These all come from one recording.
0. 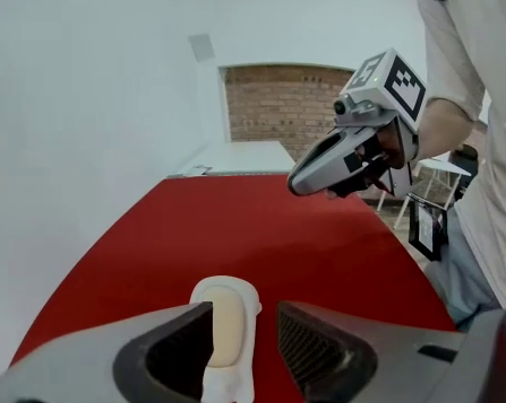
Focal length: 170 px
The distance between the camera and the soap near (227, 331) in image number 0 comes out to 0.150 meters.
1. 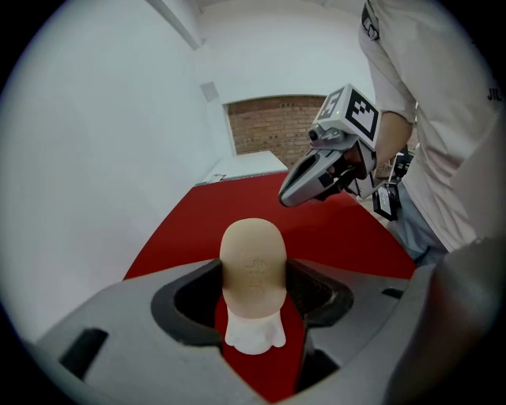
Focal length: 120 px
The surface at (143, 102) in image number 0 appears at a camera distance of 0.587 meters.
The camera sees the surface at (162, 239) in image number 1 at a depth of 0.350 meters.
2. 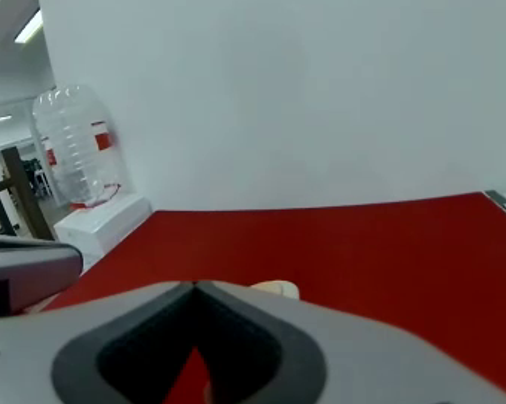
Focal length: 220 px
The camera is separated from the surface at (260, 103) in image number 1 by 1.346 meters.
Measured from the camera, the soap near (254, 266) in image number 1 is 0.083 meters away.
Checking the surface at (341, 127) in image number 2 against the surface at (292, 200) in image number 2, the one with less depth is the surface at (341, 127) in image number 2.
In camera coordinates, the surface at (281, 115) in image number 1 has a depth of 1.441 meters.
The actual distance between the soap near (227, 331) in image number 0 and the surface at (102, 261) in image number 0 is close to 0.353 meters.
